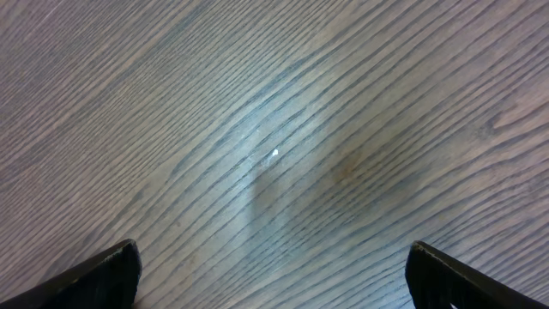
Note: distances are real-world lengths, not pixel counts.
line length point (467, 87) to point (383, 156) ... 74 mm
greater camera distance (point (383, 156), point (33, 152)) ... Point (33, 152)
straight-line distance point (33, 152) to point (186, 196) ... 151 mm
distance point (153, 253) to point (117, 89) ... 142 mm
